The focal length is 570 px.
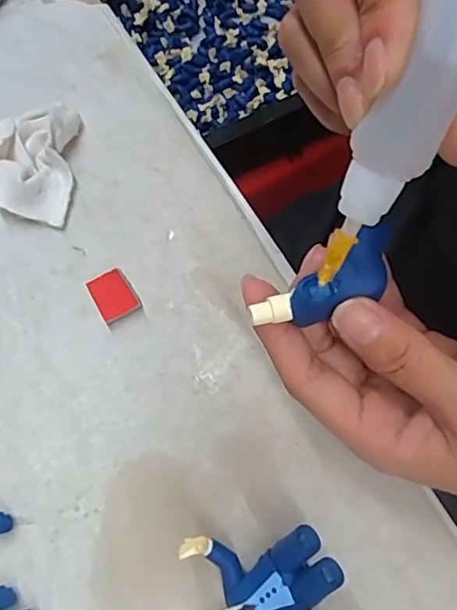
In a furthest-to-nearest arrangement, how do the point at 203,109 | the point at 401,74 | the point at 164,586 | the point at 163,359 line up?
the point at 203,109 → the point at 163,359 → the point at 164,586 → the point at 401,74

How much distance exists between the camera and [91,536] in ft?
0.746

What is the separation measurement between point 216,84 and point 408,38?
494 millimetres

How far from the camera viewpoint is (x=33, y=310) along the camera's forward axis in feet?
0.872

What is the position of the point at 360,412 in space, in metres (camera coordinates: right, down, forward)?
(0.046, 0.037, 0.196)

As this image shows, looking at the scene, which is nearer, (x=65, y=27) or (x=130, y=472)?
(x=130, y=472)

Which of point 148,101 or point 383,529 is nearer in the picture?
point 383,529

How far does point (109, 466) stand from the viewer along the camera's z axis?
237mm

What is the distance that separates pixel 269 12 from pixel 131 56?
39.0 cm

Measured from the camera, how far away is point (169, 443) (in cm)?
24.0

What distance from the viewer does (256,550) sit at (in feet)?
0.730

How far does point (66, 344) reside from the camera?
0.846 ft

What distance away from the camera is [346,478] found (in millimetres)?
228

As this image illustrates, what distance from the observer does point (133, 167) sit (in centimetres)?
29.1

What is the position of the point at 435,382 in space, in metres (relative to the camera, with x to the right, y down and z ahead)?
(0.064, 0.024, 0.176)

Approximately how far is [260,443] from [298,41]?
15.3cm

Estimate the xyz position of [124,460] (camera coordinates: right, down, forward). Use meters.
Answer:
(-0.044, 0.065, 0.238)

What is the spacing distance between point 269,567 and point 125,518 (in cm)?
6.2

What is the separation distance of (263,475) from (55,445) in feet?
0.293

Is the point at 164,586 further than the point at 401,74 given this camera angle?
Yes

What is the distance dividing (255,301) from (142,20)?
541 millimetres

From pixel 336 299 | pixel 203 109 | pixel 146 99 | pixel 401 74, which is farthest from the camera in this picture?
pixel 203 109

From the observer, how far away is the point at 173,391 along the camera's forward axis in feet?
0.813
